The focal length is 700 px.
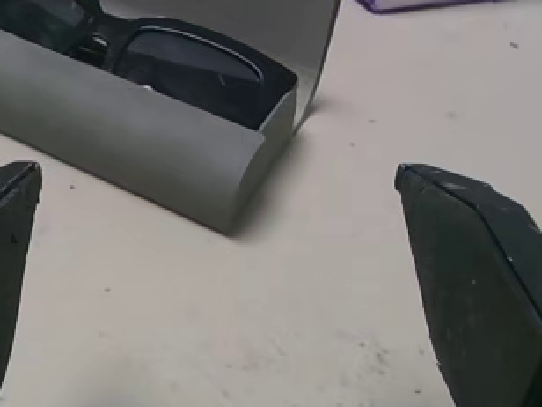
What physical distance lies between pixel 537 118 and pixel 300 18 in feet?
0.360

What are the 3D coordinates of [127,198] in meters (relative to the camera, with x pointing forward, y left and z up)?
(0.212, 0.044, 0.001)

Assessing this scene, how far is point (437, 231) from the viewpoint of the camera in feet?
0.387

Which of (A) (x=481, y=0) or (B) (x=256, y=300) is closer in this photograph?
(B) (x=256, y=300)

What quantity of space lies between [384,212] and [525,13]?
0.647 feet

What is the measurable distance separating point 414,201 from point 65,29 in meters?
0.161

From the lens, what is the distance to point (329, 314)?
0.648ft

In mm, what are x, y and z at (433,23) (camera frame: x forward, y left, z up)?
(347, -78, 87)

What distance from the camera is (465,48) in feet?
1.095

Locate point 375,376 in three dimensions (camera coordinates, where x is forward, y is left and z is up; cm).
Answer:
(18.6, -2.5, -4.3)

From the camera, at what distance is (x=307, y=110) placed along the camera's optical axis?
0.267 meters

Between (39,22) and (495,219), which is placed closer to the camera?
(495,219)

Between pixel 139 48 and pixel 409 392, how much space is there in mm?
134

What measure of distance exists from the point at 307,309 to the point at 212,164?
0.047m

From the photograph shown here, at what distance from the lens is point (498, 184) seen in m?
0.260

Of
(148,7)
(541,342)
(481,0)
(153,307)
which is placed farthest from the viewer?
(481,0)

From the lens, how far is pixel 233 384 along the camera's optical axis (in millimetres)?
174

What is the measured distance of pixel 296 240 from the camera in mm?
216

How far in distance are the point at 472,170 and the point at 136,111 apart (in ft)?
0.411

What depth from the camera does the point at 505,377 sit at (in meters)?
0.097

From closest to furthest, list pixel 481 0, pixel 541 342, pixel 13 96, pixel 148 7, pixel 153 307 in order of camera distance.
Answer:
pixel 541 342 < pixel 153 307 < pixel 13 96 < pixel 148 7 < pixel 481 0

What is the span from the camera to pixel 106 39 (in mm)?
238

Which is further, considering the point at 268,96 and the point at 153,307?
the point at 268,96
